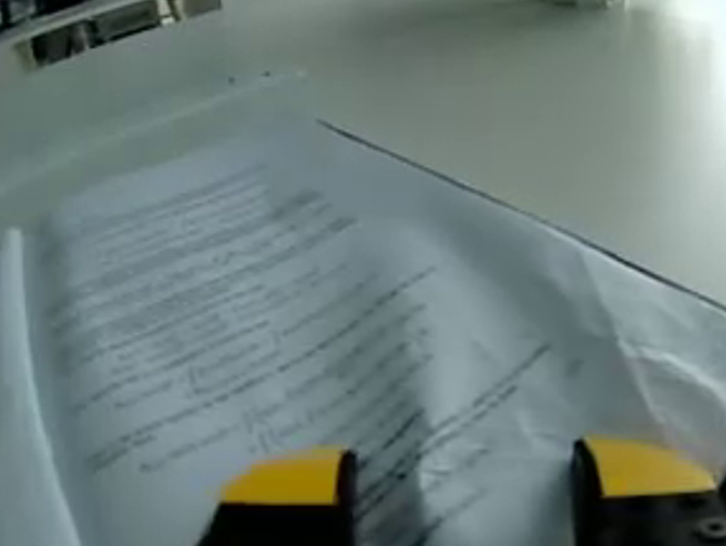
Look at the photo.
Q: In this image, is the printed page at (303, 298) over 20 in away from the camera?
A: no
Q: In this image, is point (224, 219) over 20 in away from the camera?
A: no
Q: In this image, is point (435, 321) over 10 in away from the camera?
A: no
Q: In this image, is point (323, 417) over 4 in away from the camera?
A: yes
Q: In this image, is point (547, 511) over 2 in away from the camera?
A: yes
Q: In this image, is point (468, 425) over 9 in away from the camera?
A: no
